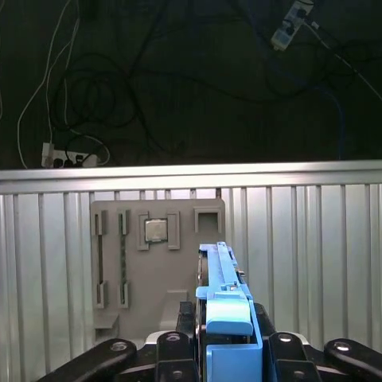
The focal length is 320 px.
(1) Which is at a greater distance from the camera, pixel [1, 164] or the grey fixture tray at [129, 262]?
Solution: pixel [1, 164]
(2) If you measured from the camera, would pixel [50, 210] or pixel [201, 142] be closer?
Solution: pixel [50, 210]
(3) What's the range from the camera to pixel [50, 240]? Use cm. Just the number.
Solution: 50.3
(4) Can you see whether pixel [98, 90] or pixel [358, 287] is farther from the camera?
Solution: pixel [98, 90]
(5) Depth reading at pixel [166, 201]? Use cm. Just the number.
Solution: 49.0
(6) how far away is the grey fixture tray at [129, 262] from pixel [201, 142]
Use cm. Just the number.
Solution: 91.3
